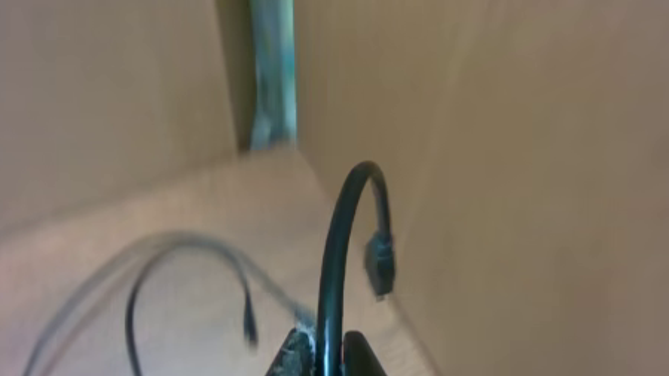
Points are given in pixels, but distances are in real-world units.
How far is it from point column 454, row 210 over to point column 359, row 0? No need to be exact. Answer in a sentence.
The Euclidean distance from point column 454, row 210 to point column 359, row 0 measures 155 millimetres.
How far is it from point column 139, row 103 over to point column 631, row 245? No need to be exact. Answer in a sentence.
The Euclidean distance from point column 139, row 103 to point column 631, row 245 measures 408 millimetres.
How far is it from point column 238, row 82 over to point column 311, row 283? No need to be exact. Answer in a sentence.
The Euclidean distance from point column 238, row 82 to point column 311, row 283 measures 219 millimetres.
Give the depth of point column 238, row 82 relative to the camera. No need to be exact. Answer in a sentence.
Point column 238, row 82 lies at roughly 496 millimetres from the camera.
